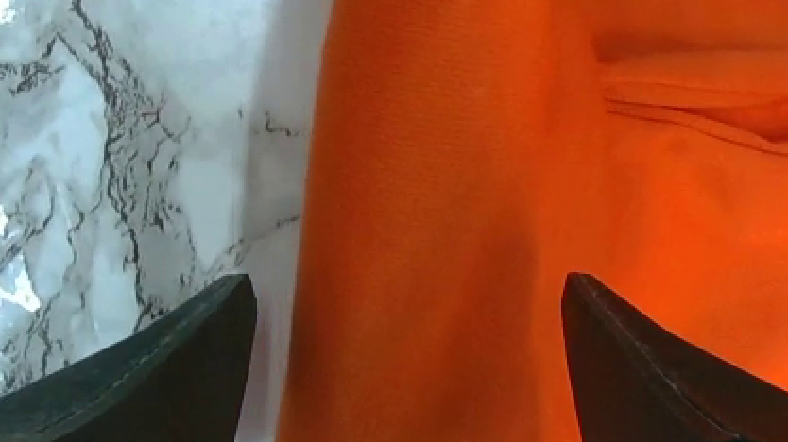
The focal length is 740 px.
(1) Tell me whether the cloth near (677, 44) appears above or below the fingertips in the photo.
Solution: Above
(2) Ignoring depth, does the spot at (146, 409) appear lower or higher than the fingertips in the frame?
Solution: Lower
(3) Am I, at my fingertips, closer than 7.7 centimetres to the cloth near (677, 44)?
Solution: No
